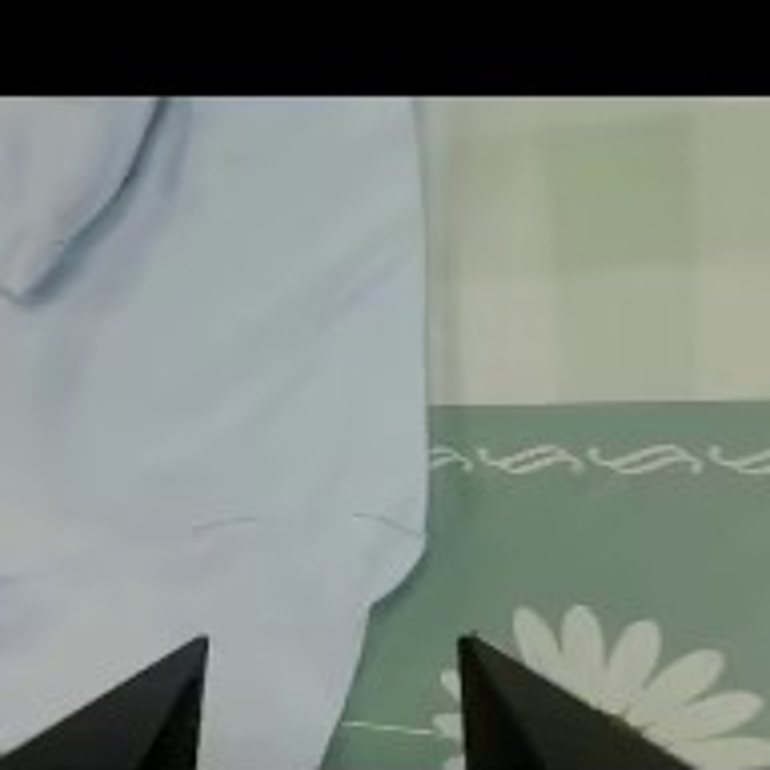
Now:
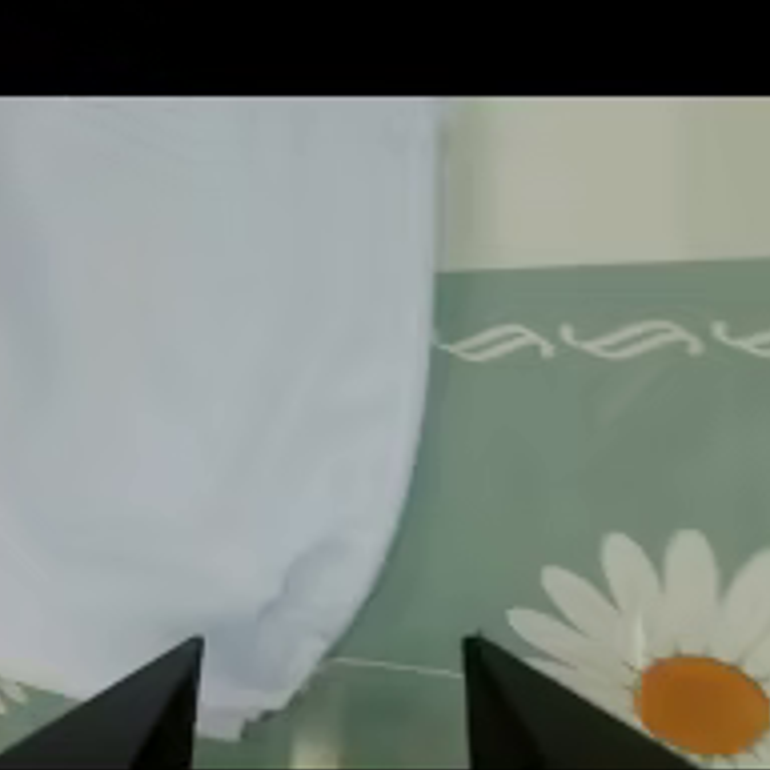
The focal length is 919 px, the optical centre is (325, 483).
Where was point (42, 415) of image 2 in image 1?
[60, 508]
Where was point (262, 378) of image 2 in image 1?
[243, 480]
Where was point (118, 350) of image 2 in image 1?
[128, 456]
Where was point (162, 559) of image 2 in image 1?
[154, 633]
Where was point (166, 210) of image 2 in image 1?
[173, 348]
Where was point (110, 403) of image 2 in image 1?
[118, 498]
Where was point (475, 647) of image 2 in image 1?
on the gripper
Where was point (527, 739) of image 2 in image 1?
on the gripper
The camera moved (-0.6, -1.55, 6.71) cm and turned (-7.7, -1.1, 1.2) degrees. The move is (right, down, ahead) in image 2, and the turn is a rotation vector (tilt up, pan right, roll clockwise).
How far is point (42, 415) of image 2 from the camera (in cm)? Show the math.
In image 1: (60, 508)
Lens distortion: small
Corrected for the turn = (60, 508) rotated by (7.7, 1.1, -1.2) degrees = (77, 390)
Disparity in x = 77 - 42 = 35 px
Pixels from centre = 77 - 325 = -248 px
Depth = (focal length * move right - pixels from centre * move ahead) / disparity = (919 * (-0.6) - (-248) * 6.71) / 35 = (-551.4 - (-1664.08)) / 35 = 1112.68 / 35 = 31.8 cm
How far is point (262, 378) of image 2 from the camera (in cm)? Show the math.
In image 1: (243, 480)
Lens distortion: small
Corrected for the turn = (243, 480) rotated by (7.7, 1.1, -1.2) degrees = (259, 357)
Disparity in y = 357 - 378 = -21 px
Pixels from centre = 357 - 483 = -126 px
Depth = (focal length * move down - pixels from centre * move ahead) / disparity = (919 * (-1.55) - (-126) * 6.71) / (-21) = (-1424.45 - (-845.46)) / (-21) = -578.99 / (-21) = 27.6 cm
